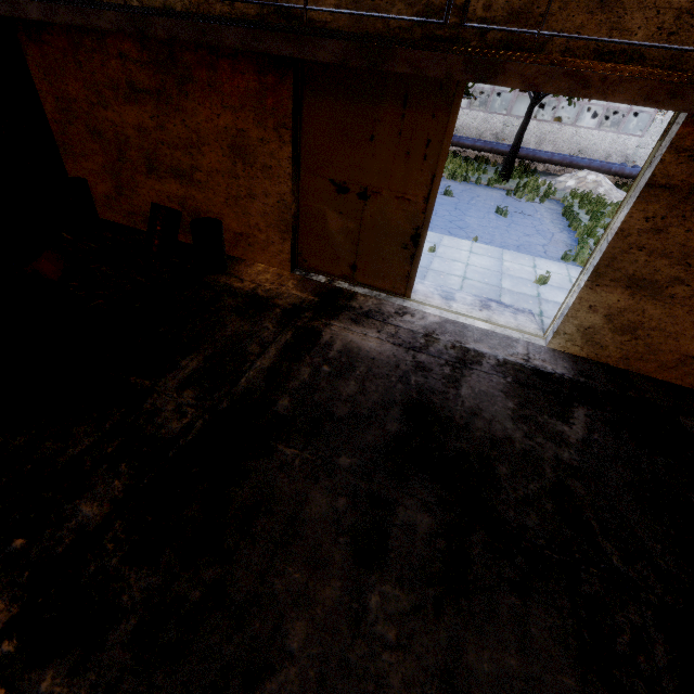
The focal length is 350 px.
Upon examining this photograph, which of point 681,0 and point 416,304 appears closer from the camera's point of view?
point 681,0

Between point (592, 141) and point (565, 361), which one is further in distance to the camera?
point (592, 141)

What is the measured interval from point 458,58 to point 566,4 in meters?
2.63

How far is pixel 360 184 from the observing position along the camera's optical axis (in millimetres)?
6594

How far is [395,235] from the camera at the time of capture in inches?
272

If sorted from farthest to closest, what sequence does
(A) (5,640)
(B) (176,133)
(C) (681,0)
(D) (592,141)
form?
(D) (592,141) > (B) (176,133) > (C) (681,0) > (A) (5,640)

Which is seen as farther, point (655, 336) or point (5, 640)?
point (655, 336)

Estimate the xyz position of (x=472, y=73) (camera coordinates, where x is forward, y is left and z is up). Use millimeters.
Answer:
(3084, -1113, 2433)

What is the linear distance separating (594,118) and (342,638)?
50.9 m

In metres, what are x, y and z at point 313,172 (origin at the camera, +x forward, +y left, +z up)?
(6.78, 0.65, 3.40)

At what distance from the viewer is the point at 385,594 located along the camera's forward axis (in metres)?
3.29

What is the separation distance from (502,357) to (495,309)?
213 cm

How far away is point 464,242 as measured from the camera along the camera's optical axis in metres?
11.8

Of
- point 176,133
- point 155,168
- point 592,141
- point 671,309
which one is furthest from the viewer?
point 592,141

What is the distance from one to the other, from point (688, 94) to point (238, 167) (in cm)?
665

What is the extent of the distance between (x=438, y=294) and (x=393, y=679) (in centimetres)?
705

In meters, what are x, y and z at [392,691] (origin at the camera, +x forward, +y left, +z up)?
(2.78, -0.36, -2.76)

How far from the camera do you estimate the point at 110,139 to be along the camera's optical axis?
765 cm

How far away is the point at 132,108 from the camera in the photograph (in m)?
7.05

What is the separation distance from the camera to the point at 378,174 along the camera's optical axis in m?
6.37

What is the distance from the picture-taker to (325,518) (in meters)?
3.77

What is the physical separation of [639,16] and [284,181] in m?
5.42

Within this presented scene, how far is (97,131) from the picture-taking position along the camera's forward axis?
766 cm
